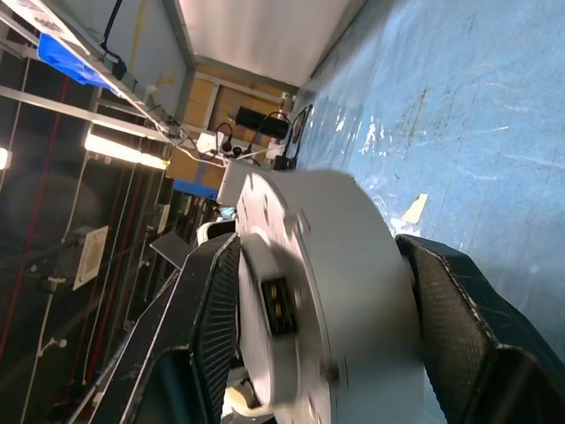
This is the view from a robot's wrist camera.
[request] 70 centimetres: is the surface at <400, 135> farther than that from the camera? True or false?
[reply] false
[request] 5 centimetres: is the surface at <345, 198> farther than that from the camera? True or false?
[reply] true
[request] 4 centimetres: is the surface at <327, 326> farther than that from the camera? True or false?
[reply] true
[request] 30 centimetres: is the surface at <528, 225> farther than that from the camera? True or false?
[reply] false
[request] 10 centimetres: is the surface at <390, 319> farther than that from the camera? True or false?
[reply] false
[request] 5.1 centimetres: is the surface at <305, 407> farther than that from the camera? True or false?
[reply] true
